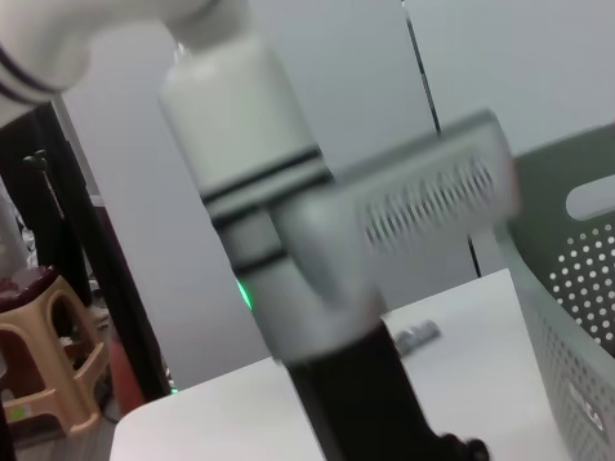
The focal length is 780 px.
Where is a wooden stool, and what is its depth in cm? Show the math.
Pixel: (16, 305)
Edges: (28, 270), (69, 434)
Span in pixels = √((69 − 28)² + (434 − 270)²) = 169 px
Real span ≈ 54.1 cm
Depth = focal length × real span ÷ span in pixels = 780 × 54.1 ÷ 169 = 249.7 cm
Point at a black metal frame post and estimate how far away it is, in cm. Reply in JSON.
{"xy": [126, 311], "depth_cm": 133.0}
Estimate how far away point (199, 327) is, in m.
0.928
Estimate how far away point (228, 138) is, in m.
0.372
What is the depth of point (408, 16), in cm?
87.2
